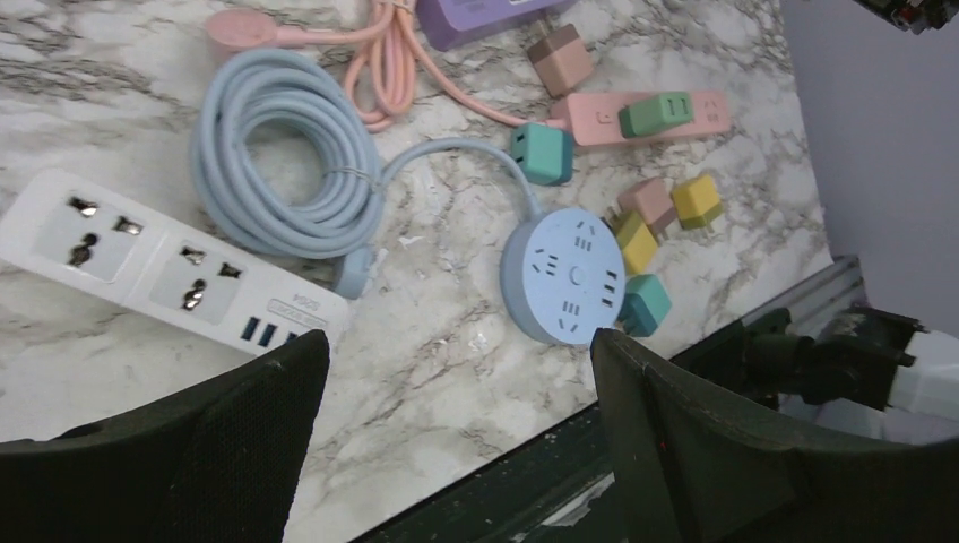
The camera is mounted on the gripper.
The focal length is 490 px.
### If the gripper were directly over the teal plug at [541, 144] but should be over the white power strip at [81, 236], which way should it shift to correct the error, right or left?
Left

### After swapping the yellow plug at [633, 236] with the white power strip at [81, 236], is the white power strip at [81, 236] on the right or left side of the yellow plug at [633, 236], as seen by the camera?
Right

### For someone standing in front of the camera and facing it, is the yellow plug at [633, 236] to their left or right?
Left

